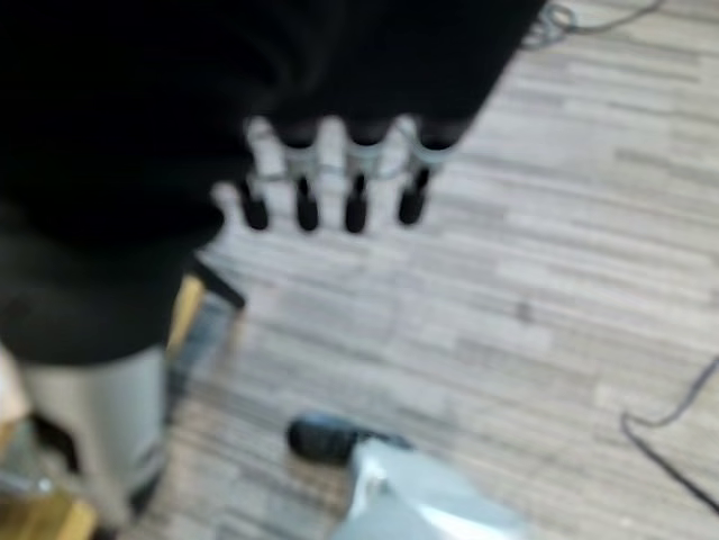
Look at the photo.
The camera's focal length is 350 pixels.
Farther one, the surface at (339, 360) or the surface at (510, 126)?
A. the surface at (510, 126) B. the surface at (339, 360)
A.
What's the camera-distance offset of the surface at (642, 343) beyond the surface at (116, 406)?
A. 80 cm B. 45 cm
B.
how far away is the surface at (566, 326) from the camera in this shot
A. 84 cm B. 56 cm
B.
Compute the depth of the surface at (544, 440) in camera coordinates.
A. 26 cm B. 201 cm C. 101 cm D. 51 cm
D.
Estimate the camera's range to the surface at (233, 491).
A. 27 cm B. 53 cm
B.
